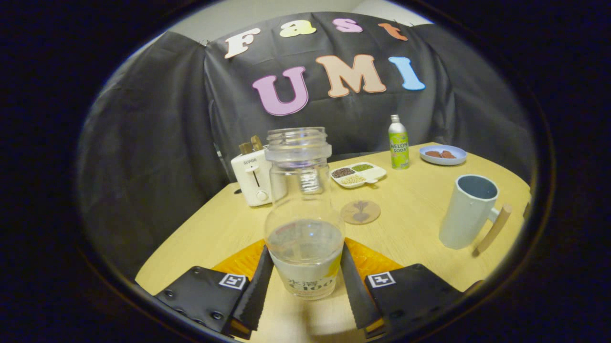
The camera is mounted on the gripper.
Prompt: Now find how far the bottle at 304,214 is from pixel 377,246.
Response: 0.186m

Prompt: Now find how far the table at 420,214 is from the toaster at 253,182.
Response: 0.406m

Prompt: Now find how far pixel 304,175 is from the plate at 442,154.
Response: 0.595m

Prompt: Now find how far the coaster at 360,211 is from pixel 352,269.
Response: 0.231m

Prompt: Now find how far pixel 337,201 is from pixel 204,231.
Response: 0.388m

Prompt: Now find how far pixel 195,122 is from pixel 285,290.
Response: 0.850m

